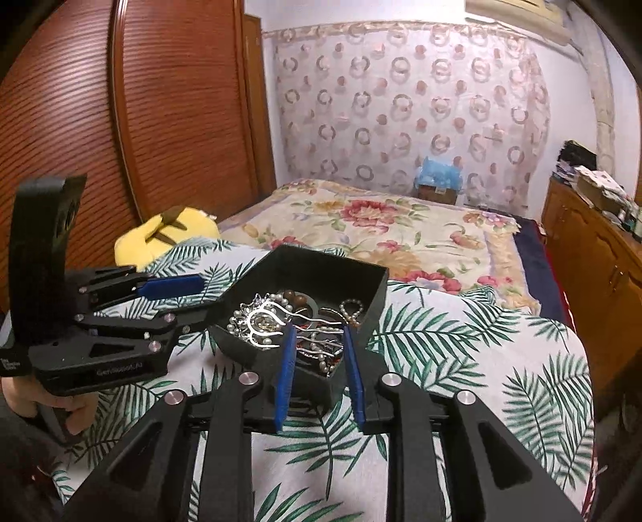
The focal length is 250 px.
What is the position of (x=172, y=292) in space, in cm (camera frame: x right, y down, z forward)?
(-11.7, 1.8, 17.2)

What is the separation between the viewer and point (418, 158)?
1.718 m

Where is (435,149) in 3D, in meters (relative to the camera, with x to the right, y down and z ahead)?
(0.907, -0.951, 1.619)

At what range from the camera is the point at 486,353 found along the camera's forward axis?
195 mm

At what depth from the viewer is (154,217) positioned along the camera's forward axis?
2.027 feet

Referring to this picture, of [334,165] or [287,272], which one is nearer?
[287,272]

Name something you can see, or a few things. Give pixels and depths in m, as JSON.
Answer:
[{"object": "black open box", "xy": [321, 267], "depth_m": 0.262}, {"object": "yellow plush toy", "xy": [169, 229], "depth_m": 0.642}, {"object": "silver hair comb", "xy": [261, 321], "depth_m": 0.218}]

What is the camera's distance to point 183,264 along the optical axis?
0.373 m

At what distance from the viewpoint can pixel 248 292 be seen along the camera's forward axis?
24.5cm

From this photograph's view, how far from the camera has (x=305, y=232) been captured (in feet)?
3.274

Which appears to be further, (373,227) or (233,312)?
(373,227)

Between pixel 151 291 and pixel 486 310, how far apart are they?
0.326 metres

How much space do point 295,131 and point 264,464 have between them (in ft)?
7.628

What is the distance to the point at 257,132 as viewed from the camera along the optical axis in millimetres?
1240

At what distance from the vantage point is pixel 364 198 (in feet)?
4.169

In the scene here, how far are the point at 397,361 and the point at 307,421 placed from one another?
9.5 centimetres

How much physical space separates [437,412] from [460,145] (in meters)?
2.042

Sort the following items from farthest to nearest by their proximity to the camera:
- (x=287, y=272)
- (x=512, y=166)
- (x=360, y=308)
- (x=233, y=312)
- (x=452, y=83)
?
(x=512, y=166)
(x=452, y=83)
(x=287, y=272)
(x=360, y=308)
(x=233, y=312)
